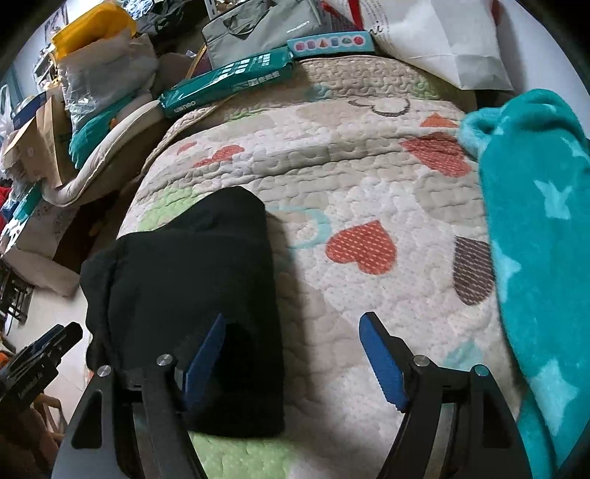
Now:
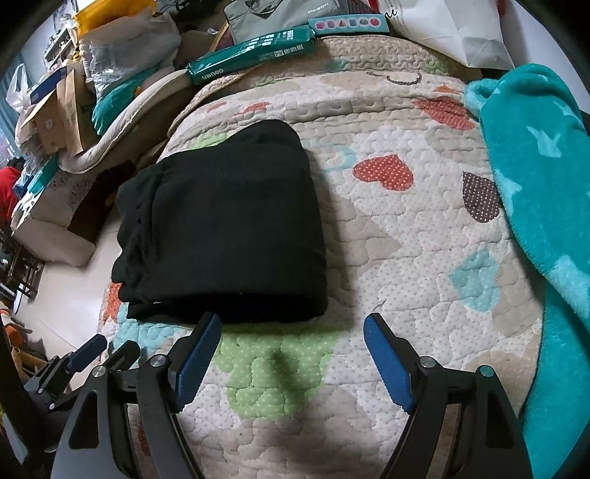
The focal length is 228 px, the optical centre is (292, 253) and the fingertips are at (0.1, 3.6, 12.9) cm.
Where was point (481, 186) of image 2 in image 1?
[475, 254]
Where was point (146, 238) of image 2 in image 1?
[107, 343]
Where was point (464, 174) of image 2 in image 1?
[457, 241]
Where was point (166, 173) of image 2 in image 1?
[119, 264]
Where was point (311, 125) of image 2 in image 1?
[282, 180]
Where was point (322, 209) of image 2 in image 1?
[287, 305]
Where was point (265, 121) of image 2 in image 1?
[222, 190]
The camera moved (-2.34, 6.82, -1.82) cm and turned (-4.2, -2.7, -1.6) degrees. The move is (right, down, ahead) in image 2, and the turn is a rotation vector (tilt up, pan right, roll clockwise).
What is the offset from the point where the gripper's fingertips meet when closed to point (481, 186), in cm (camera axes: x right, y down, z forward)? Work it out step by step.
In image 1: (475, 254)
Lens distortion: too large to triangulate
Estimated depth: about 17.6 cm
Right of the camera: about 20.9 cm
Down from the camera: about -7.4 cm
Offset = (right, down, depth) - fingertips = (20.9, -7.4, 17.6) - (0.1, 3.6, 12.9) = (20.8, -11.0, 4.7) cm
Between the fingers? no
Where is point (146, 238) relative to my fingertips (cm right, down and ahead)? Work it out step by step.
In image 1: (107, 343)
Lens distortion: too large to triangulate
Estimated depth: about 15.5 cm
Right of the camera: about -11.7 cm
Down from the camera: about -1.2 cm
Offset = (right, down, depth) - fingertips = (-11.7, -1.2, 15.5) - (0.1, 3.6, 12.9) = (-11.8, -4.8, 2.6) cm
Between the fingers? no
